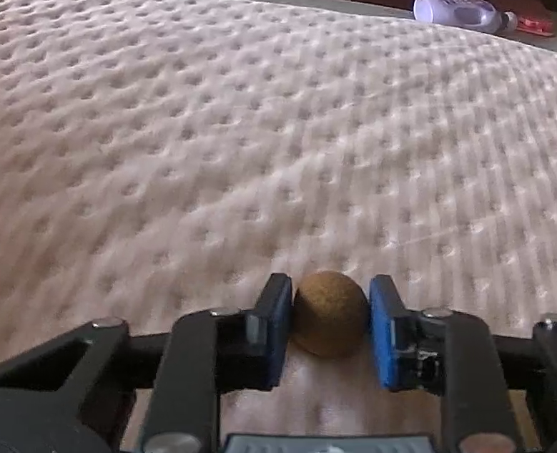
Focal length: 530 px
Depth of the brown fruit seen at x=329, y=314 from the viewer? around 14.8 centimeters
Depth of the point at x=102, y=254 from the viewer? around 18.5 centimeters
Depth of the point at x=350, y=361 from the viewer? around 16.0 centimeters
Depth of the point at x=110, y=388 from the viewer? around 8.8 centimeters
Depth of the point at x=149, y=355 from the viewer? around 10.1 centimeters
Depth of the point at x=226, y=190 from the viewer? around 21.7 centimeters
